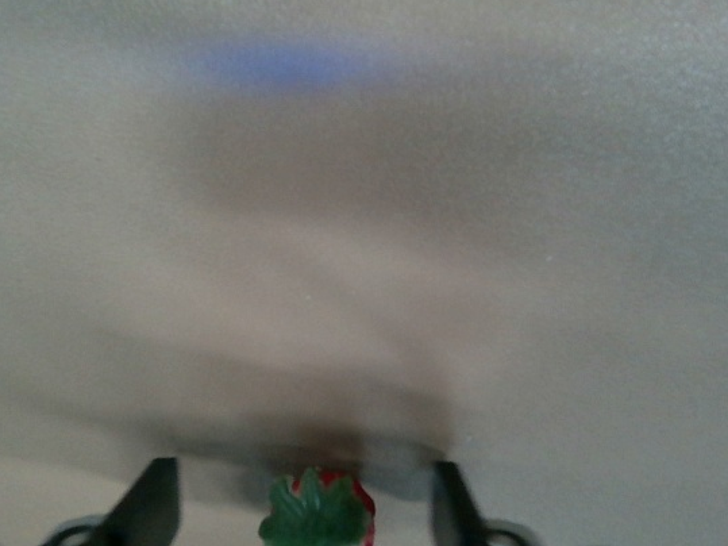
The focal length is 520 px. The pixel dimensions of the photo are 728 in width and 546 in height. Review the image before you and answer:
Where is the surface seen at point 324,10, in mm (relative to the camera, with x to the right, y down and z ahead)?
(-8, -52, 105)

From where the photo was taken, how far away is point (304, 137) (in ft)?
0.38

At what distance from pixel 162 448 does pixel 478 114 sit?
12.6 cm

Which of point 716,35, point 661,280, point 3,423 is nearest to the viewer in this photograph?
point 716,35

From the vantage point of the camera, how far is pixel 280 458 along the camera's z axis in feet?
0.50

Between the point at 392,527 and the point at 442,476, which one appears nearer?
the point at 442,476

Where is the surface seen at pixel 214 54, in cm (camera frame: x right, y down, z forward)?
(-3.1, -4.5, 10.8)

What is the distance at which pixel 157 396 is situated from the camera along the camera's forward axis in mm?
143

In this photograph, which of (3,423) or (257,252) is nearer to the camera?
(257,252)

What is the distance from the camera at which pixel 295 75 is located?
0.359ft

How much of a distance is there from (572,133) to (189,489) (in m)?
0.14

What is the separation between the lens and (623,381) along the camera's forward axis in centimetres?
13.9

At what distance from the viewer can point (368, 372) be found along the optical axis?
0.14 meters

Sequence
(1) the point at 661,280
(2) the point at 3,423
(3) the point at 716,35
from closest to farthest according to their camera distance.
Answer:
1. (3) the point at 716,35
2. (1) the point at 661,280
3. (2) the point at 3,423

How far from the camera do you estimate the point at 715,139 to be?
11.4 cm

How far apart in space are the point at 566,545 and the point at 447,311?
94 millimetres

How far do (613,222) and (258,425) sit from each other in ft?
0.35

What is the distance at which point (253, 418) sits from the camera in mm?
145

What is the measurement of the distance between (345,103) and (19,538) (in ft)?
0.58

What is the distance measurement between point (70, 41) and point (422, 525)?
0.521 ft

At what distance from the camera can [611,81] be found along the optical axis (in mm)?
109

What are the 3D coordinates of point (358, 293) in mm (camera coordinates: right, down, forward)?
(-1, 5, 129)
